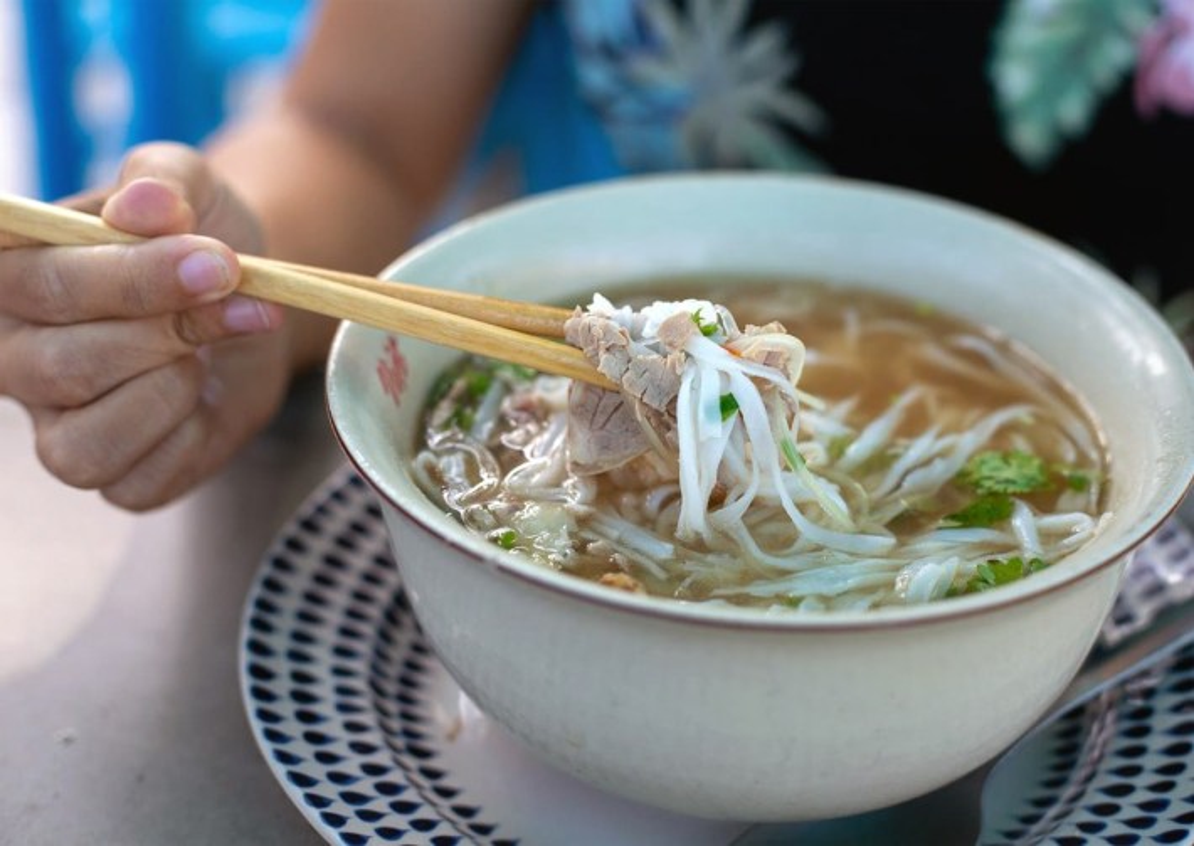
what is distance of the green herb garnish at pixel (x=1006, y=473) to the camera
Give it in meters. Format: JSON
Answer: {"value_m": 0.392}
what is distance of the sliced meat at pixel (x=601, y=431) to the camera
Give it in meters. Format: JSON
Answer: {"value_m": 0.365}
Say the depth of the point at (x=1073, y=380). Give it in meters. Format: JSON
Answer: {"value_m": 0.414}
Which is at a greater distance from the camera, the point at (x=414, y=407) or the point at (x=1011, y=110)? Format: JSON
Answer: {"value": "point at (x=1011, y=110)"}
Based on this photo, what's the distance between the sliced meat at pixel (x=601, y=431) and the green herb garnish at pixel (x=1006, y=473), in meters? Format: JSON
Answer: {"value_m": 0.087}
Depth estimate for the point at (x=1031, y=96), please. Give it in meters. Format: JSON
Answer: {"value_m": 0.532}
how far away is the point at (x=1011, y=110) from the point at (x=1031, y=96)
Give it in meters. Format: JSON
Answer: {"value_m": 0.007}
